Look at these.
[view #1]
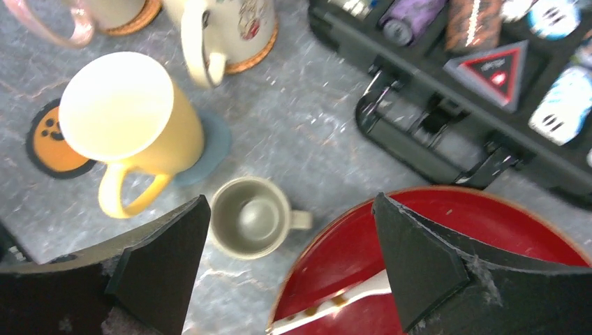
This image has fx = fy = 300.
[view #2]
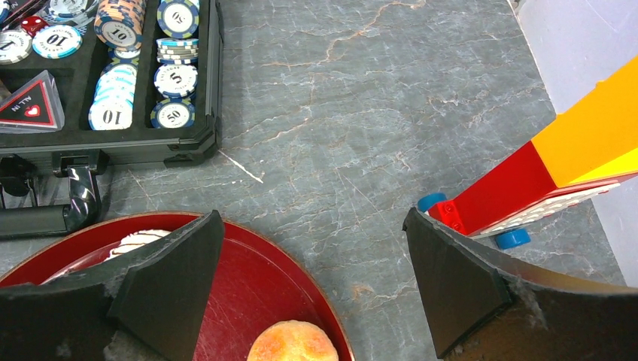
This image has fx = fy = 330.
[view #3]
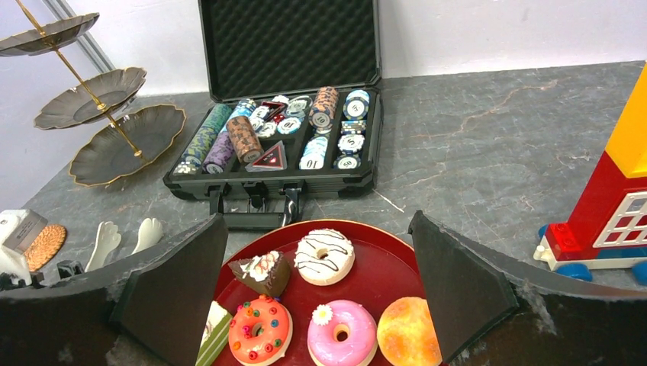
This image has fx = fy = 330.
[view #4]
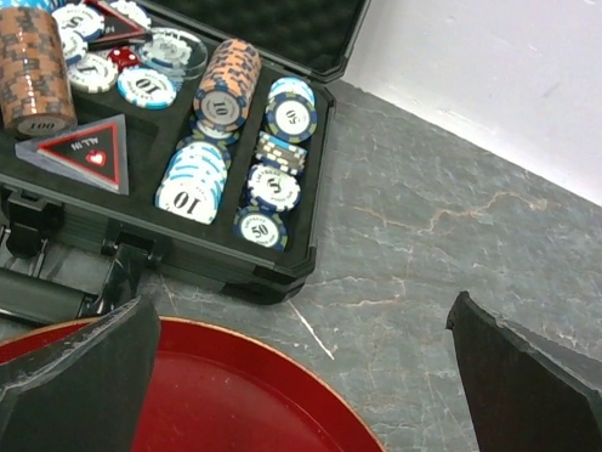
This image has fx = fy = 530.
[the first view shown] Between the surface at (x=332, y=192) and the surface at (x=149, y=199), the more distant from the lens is the surface at (x=332, y=192).
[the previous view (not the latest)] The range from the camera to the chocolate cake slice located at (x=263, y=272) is 367 millimetres.
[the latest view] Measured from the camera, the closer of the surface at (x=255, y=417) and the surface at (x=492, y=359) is the surface at (x=492, y=359).
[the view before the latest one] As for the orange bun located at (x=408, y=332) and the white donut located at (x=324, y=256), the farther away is the white donut.
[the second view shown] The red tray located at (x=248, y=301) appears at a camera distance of 265 millimetres.
